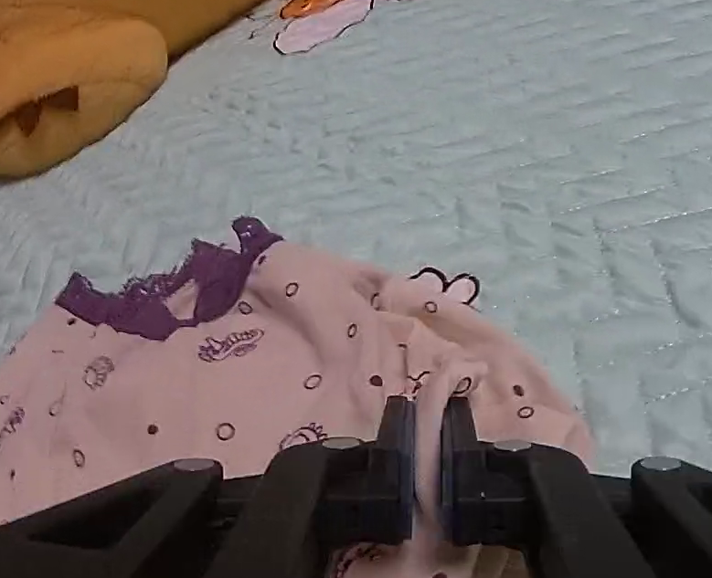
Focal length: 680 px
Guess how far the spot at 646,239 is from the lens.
About 182 mm
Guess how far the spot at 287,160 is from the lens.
About 290 mm
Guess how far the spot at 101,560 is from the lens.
About 66 mm
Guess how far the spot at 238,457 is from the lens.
About 158 mm
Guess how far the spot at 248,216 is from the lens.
About 268 mm
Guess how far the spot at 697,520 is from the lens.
About 70 mm
